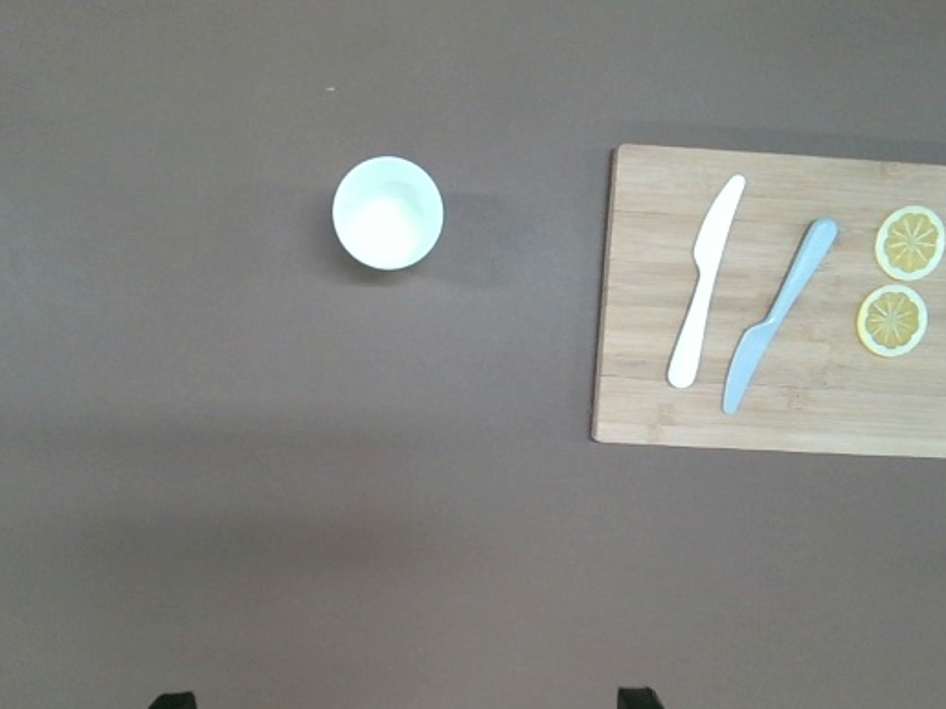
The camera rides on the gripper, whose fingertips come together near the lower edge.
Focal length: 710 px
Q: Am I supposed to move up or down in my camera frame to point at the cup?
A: up
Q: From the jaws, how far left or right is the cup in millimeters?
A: left: 35
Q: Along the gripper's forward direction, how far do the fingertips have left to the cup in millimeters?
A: 384
